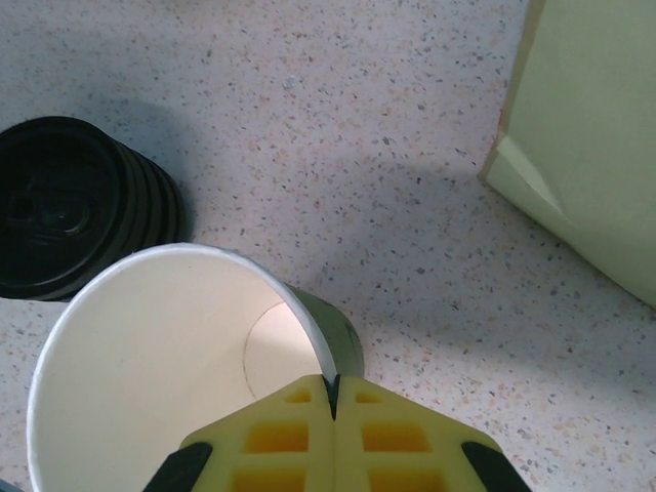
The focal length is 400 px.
closer to viewer the pale yellow-green paper bag at (595, 134) vs the paper coffee cup at (155, 359):
the pale yellow-green paper bag
distance from camera to pixel (194, 86):
10.3 inches
dist the paper coffee cup at (155, 359) to the pale yellow-green paper bag at (595, 134):
6.0 inches
